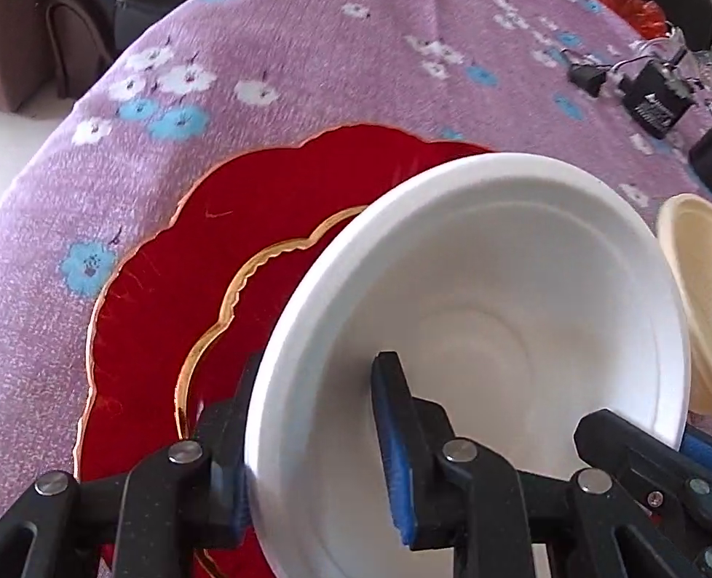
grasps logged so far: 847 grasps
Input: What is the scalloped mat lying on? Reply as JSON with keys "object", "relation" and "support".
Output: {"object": "scalloped mat", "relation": "on", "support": "flowered cloth"}
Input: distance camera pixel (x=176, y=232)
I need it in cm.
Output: 11.7 cm.
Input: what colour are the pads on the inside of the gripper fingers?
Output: The pads are blue.
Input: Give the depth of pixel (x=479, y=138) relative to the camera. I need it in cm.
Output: 23.8 cm.
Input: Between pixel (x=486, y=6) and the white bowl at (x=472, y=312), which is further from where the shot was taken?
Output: Pixel (x=486, y=6).
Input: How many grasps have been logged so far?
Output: 847 grasps
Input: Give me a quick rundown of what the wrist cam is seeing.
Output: A white bowl is tilted up between black gripper fingers, over a red scalloped mat with gold trim. Underneath is a purple cloth with white and blue flowers. A cream-coloured rounded item is partly visible at the right edge, and there's a small black device with wires at the top right.
